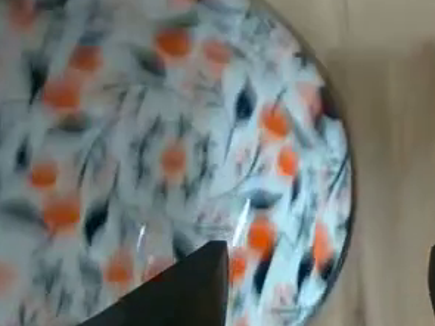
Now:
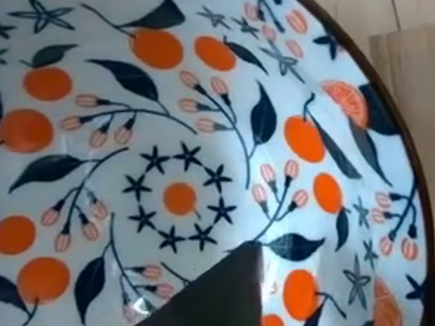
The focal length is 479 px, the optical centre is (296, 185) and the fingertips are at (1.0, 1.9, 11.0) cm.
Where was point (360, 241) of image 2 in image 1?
[309, 193]
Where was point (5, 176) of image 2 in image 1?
[43, 125]
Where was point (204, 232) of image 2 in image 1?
[190, 182]
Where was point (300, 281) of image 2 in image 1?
[262, 223]
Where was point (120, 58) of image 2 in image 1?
[144, 44]
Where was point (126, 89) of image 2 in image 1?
[143, 68]
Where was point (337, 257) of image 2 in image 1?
[291, 206]
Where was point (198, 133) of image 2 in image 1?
[194, 107]
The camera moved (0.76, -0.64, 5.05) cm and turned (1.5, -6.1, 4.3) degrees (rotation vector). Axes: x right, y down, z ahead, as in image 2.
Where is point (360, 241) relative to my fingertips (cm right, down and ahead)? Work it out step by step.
Match in image 1: (309, 193)
Lens distortion: small
Without the rotation = (309, 193) rotated by (-1.5, 6.1, -4.3) degrees = (361, 203)
Shift in y = 203 − 241 = -38 px
Pixels from centre = 203 − 185 = 18 px
Depth = (focal length × move down − pixels from centre × move ahead) ÷ shift = (479 × (-0.64) − 18 × 5.05) ÷ (-38) = (-306.56 − 90.9) ÷ (-38) = -397.46 ÷ (-38) = 10.5 cm
Right of the camera = (x − centre x) × depth ÷ focal length = (360 − 296) × 10.5 ÷ 479 = 1.4 cm
Down from the camera = (y − centre y) × depth ÷ focal length = (241 − 185) × 10.5 ÷ 479 = 1.2 cm
Offset = (right, down, depth) − fingertips = (1.4, 1.2, 10.5) − (1.0, 1.9, 11.0) = (0.4, -0.7, -0.5) cm
Between the fingers? yes
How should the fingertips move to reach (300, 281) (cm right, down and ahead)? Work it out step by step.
Match in image 1: (262, 223)
Lens distortion: small
Without the rotation = (262, 223) rotated by (-1.5, 6.1, -4.3) degrees = (316, 236)
Shift in y = 236 − 281 = -45 px
Pixels from centre = 236 − 185 = 51 px
Depth = (focal length × move down − pixels from centre × move ahead) ÷ shift = (479 × (-0.64) − 51 × 5.05) ÷ (-45) = (-306.56 − 257.55) ÷ (-45) = -564.11 ÷ (-45) = 12.5 cm
Right of the camera = (x − centre x) × depth ÷ focal length = (300 − 296) × 12.5 ÷ 479 = 0.1 cm
Down from the camera = (y − centre y) × depth ÷ focal length = (281 − 185) × 12.5 ÷ 479 = 2.5 cm
Offset = (right, down, depth) − fingertips = (0.1, 2.5, 12.5) − (1.0, 1.9, 11.0) = (-0.9, 0.6, 1.5) cm
Between the fingers? maybe
